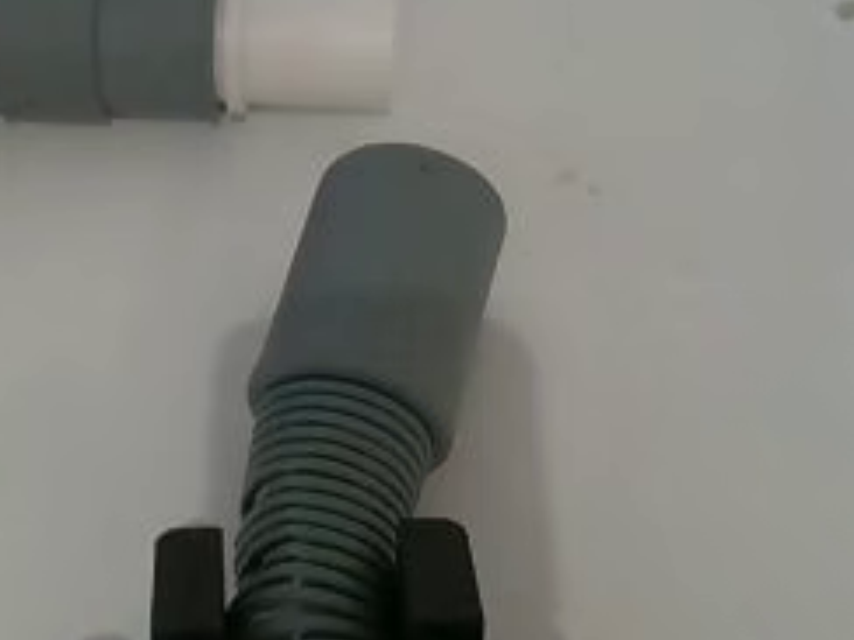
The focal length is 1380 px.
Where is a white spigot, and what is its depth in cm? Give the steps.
Position in the image: (306, 43)
Opposite edges: (221, 45), (392, 50)
Apparent span = √((392 − 221)² + (50 − 45)²) = 171 px
Real span ≈ 2.4 cm
Depth = focal length × real span ÷ apparent span = 1380 × 2.4 ÷ 171 = 19.4 cm
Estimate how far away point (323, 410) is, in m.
0.171
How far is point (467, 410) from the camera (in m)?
0.179
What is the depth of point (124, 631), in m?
0.170
